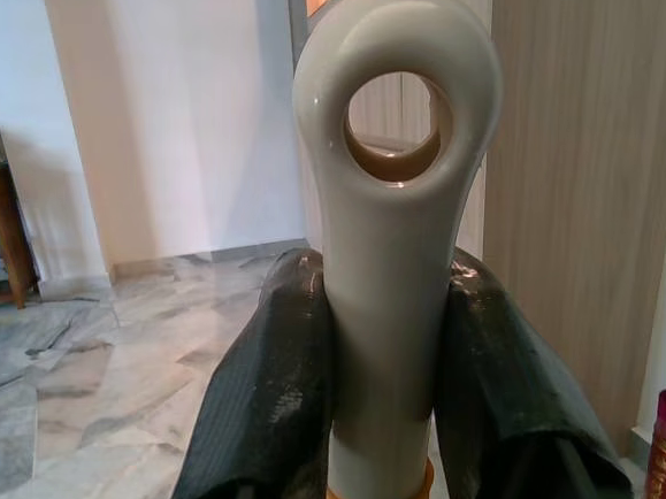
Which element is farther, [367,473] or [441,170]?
[367,473]

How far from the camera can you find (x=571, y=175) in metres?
0.822

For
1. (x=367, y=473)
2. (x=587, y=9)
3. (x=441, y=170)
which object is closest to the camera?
(x=441, y=170)

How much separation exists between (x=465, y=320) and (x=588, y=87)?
0.884m

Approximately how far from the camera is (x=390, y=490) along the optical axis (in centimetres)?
9.0

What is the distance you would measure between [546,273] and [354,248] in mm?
895

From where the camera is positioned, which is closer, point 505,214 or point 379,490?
point 379,490

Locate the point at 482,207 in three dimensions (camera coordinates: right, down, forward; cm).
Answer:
(26.3, -7.4, 81.4)

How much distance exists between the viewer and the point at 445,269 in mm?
72

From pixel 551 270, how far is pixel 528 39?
41.3cm

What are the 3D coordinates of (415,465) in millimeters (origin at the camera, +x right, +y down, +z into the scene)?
(16, 42, 90)

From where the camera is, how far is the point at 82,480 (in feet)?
3.754

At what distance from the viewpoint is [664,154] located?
0.859 metres

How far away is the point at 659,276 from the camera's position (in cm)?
94.5

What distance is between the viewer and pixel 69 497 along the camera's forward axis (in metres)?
1.095

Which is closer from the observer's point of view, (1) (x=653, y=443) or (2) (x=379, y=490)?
(2) (x=379, y=490)

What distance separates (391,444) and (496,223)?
2.571 feet

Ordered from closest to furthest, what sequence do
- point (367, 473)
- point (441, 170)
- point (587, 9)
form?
1. point (441, 170)
2. point (367, 473)
3. point (587, 9)

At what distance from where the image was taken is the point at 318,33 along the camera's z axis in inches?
2.51

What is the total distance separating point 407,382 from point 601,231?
0.939m

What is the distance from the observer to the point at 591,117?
80.3 centimetres

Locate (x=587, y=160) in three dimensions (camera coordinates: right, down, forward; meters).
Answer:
(0.456, -0.160, 0.821)
